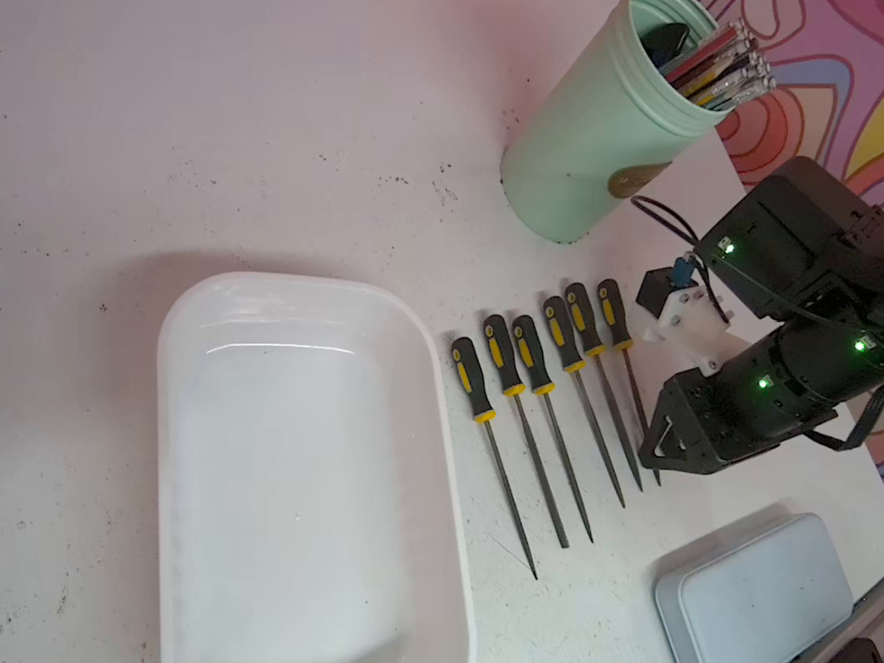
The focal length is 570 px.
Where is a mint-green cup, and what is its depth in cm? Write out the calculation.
Pixel: (609, 129)
Edges: (563, 76), (673, 159)
Span in the image = √((673 − 563)² + (159 − 76)²) = 138 px
Physical span ≈ 10.2 cm
Distance from the camera = focal length × physical span / span in the image = 570 × 10.2 / 138 = 42.1 cm
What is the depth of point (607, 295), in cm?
50.7
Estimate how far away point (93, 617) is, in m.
0.303
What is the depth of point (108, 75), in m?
0.394
